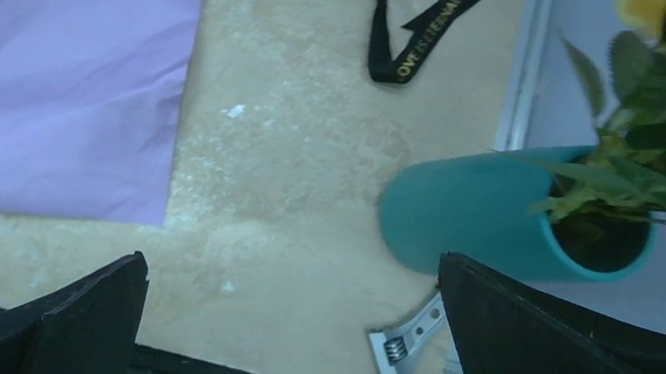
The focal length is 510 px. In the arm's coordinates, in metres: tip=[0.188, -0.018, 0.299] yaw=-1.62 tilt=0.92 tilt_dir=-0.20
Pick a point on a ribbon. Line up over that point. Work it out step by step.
Ribbon: at (447, 21)
Spot straight below the gripper: (227, 237)
Gap right in the picture ≈ 0.212 m
Gap up in the picture ≈ 0.208 m
Picture right, in the arm's axes = (cos(yaw), sin(yaw)) = (cos(-1.62), sin(-1.62)) = (-0.049, -0.999)
Picture up, in the arm's axes = (-sin(yaw), cos(yaw)) = (0.999, -0.049)
Move = gap right * picture right + gap up * picture up = 0.212 * (-0.049, -0.999) + 0.208 * (0.999, -0.049) = (0.197, -0.222) m
New position = tip + move = (0.188, -0.018) + (0.197, -0.222) = (0.385, -0.240) m
Distance to move = sqrt(0.197^2 + (-0.222)^2) = 0.297 m
Lined up already (within 0.02 m)? 0.297 >= 0.02, so no
